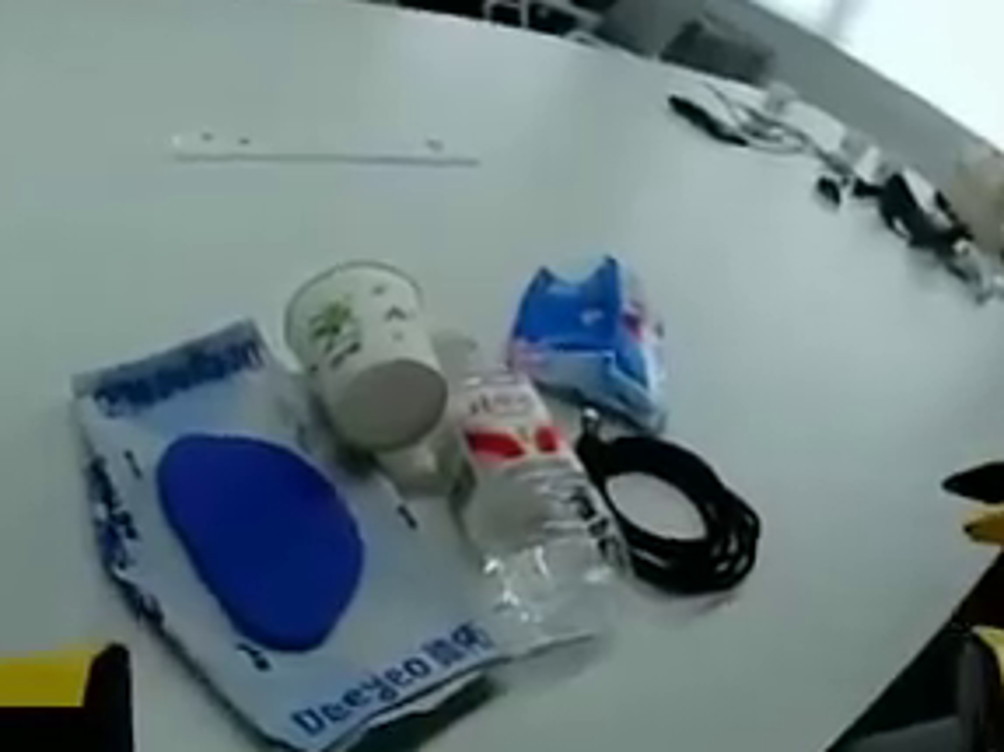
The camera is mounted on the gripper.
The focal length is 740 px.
In this image, is the paper cup at x=358, y=334 narrower than 0.09 m? Yes or no? Answer: yes
Kindly provide the distance between the blue packet at x=561, y=323 and the paper cup at x=358, y=334. Report lengths in m. Answer: 0.204
closer one? the paper cup at x=358, y=334 / the blue packet at x=561, y=323 Answer: paper cup
